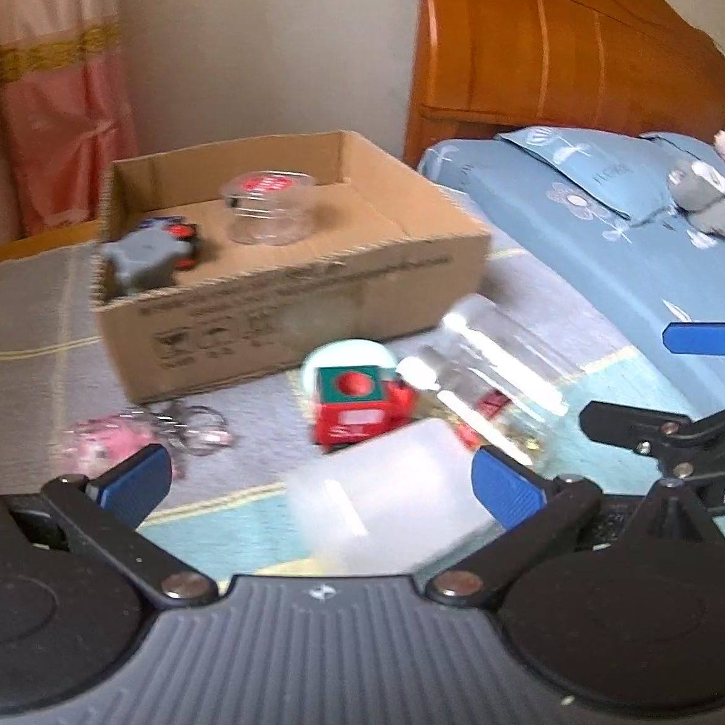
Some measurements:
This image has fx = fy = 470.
For the pink keychain, the stationary target, which direction must the cardboard box at (x=303, y=289) be moved horizontally in the image?
=> left
In relation to the red-and-green toy cube at (x=355, y=404), is the grey knob right or left in the image?
=> left
Toward the white plastic box at (x=390, y=507): must the red lid shift left or right in the frame?
=> right
Would a robot that picked up the red lid and carried it to the grey knob need to move it farther from the camera or closer to the camera?
=> closer
Does the red lid measure less than 3.9 cm in width? Answer yes or no.
=> No.
Using the white plastic box at (x=390, y=507) as the baseline, is the red lid closer to the camera or farther from it?
=> farther
Is the pink keychain positioned nearer to the camera than the red lid, or farther away from it? Answer with closer or farther.
=> closer
